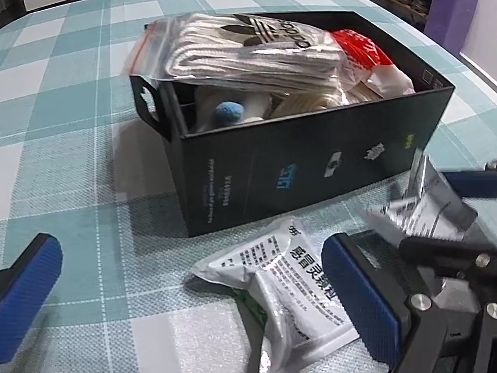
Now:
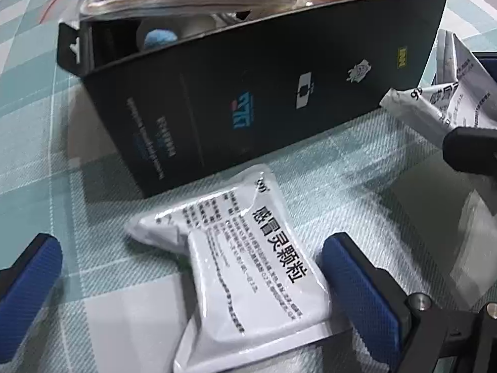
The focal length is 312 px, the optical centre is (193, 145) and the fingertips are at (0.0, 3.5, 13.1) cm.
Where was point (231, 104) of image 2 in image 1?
[280, 171]
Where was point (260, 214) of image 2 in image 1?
[296, 253]
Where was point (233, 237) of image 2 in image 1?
[278, 272]
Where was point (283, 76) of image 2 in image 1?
[321, 153]
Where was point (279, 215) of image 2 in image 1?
[312, 251]
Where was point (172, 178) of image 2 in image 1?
[217, 222]
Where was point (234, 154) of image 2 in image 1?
[270, 208]
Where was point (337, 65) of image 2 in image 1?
[360, 147]
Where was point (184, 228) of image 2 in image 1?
[247, 267]
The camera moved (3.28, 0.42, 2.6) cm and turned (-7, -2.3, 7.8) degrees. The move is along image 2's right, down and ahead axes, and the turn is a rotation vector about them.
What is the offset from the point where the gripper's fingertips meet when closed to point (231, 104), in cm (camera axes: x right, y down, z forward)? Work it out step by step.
Match in image 1: (280, 171)
Lens distortion: small
Without the rotation = (280, 171) rotated by (7, 2.3, -7.8) degrees = (294, 120)
Shift in x = 294 - 231 = 63 px
Pixels from centre = 294 - 193 = 101 px
Depth = (focal length · move right - pixels from centre · move ahead) / shift = (312 · 3.28 - 101 · 2.6) / 63 = (1023.36 - 262.6) / 63 = 760.76 / 63 = 12.1 cm
Right of the camera = (x - centre x) · depth / focal length = (231 - 193) · 12.1 / 312 = 1.5 cm
Down from the camera = (y - centre y) · depth / focal length = (104 - 145) · 12.1 / 312 = -1.6 cm
From the fingertips = (right, down, depth) - fingertips = (1.5, -1.6, 12.1) - (0.0, 3.5, 13.1) = (1.5, -5.1, -1.0) cm
Between the fingers? no
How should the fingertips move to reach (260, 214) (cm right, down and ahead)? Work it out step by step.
Match in image 1: (296, 253)
Lens distortion: too large to triangulate
Depth ≈ 12.3 cm
Right of the camera = (x - centre x) · depth / focal length = (260 - 193) · 12.3 / 312 = 2.6 cm
Down from the camera = (y - centre y) · depth / focal length = (214 - 145) · 12.3 / 312 = 2.7 cm
From the fingertips = (right, down, depth) - fingertips = (2.6, 2.7, 12.3) - (0.0, 3.5, 13.1) = (2.6, -0.8, -0.8) cm
Between the fingers? maybe
